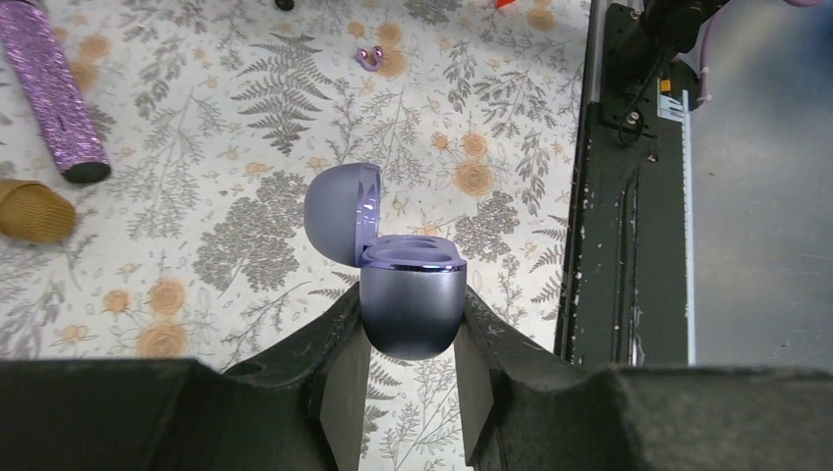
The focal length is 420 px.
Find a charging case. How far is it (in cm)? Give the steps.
Pixel: (412, 265)
Opposite edges: (336, 165), (446, 348)
Size in pixels = sqrt((446 - 336)^2 + (348 - 165)^2) = 214 px
Physical size: about 5.4 cm
Distance from the camera = focal length * physical size / size in pixels = 420 * 5.4 / 214 = 10.6 cm
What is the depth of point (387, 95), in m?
0.464
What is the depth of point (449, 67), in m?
0.491
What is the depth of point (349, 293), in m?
0.129
